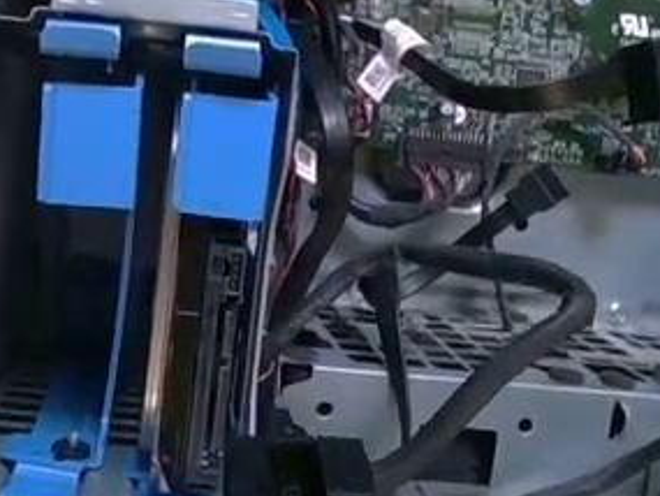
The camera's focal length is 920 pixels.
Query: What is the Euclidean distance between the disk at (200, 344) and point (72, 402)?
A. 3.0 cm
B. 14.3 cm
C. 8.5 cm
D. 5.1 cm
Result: C
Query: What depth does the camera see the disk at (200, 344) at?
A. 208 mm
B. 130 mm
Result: A
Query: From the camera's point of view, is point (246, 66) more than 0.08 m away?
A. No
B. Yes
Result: B
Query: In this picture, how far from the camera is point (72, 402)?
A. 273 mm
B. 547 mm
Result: A
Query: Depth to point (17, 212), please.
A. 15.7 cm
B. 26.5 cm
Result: B
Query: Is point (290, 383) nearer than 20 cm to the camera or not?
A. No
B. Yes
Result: A
